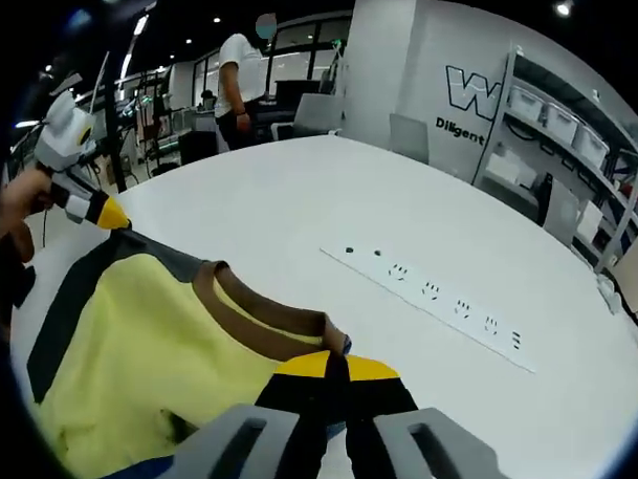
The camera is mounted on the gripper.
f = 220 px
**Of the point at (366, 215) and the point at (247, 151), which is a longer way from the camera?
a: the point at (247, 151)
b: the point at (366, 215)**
a

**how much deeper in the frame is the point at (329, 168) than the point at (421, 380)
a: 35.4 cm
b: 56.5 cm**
a

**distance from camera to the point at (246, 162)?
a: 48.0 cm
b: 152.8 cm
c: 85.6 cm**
a

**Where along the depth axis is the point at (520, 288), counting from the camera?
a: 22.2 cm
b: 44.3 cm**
a

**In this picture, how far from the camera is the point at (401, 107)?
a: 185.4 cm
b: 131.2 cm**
a

